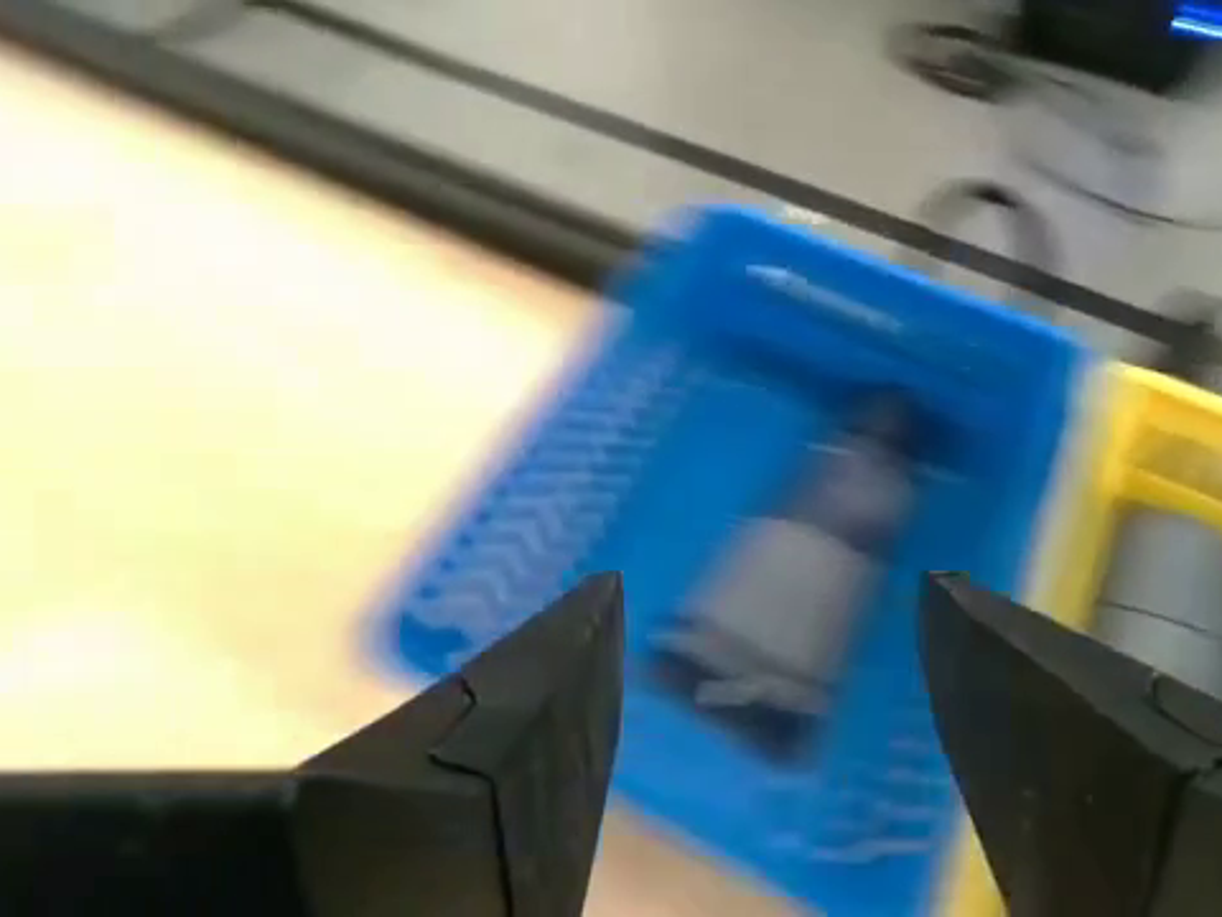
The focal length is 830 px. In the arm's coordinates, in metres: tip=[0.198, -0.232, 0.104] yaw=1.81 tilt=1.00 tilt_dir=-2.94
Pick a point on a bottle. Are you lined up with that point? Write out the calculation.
Bottle: at (780, 592)
Where the gripper would land if lowered vertically: (713, 807)
Gap right in the image ≈ 0.017 m
Gap up in the image ≈ 0.050 m
Image right, in the arm's axes = (cos(yaw), sin(yaw)) = (cos(1.81), sin(1.81)) = (-0.237, 0.972)
Image up, in the arm's axes = (-sin(yaw), cos(yaw)) = (-0.972, -0.237)
Move = gap right · image right + gap up · image up = 0.017 · (-0.237, 0.972) + 0.050 · (-0.972, -0.237) = (-0.053, 0.005) m
Goal = tip + move = (0.198, -0.232) + (-0.053, 0.005) = (0.145, -0.227) m
Length of the move = √((-0.053)² + 0.005²) = 0.053 m
Lined up (within 0.02 m)? 0.053 ≥ 0.02, so no
